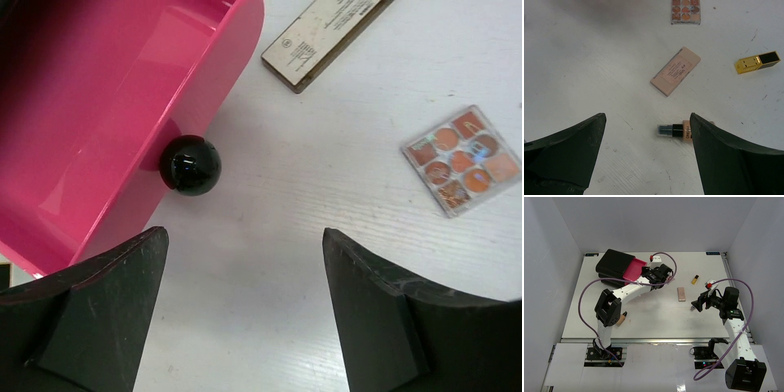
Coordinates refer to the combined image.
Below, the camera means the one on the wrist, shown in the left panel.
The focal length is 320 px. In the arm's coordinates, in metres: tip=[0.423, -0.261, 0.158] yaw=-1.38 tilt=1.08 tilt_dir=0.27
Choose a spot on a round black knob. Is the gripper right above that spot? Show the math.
Round black knob: at (189, 165)
Spot straight below the gripper: (274, 247)
Error right in the picture: about -0.020 m
Error up in the picture: about 0.028 m
Picture right, in the arm's axes = (cos(yaw), sin(yaw)) = (cos(-1.38), sin(-1.38)) = (0.190, -0.982)
Picture up, in the arm's axes = (-sin(yaw), cos(yaw)) = (0.982, 0.190)
Move = error right * picture right + error up * picture up = -0.020 * (0.190, -0.982) + 0.028 * (0.982, 0.190) = (0.024, 0.025) m
Target = tip + move = (0.423, -0.261) + (0.024, 0.025) = (0.447, -0.236) m
Distance to move = sqrt(0.024^2 + 0.025^2) = 0.035 m
Lined up (within 0.02 m)? 0.035 >= 0.02, so no
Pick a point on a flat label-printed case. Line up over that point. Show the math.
Flat label-printed case: at (326, 37)
Spot straight below the gripper: (274, 247)
Error right in the picture: about 0.052 m
Error up in the picture: about 0.186 m
Picture right, in the arm's axes = (cos(yaw), sin(yaw)) = (cos(-1.38), sin(-1.38)) = (0.190, -0.982)
Picture up, in the arm's axes = (-sin(yaw), cos(yaw)) = (0.982, 0.190)
Move = error right * picture right + error up * picture up = 0.052 * (0.190, -0.982) + 0.186 * (0.982, 0.190) = (0.193, -0.016) m
Target = tip + move = (0.423, -0.261) + (0.193, -0.016) = (0.616, -0.277) m
Distance to move = sqrt(0.193^2 + (-0.016)^2) = 0.194 m
Lined up before moving (within 0.02 m)? 0.194 >= 0.02, so no
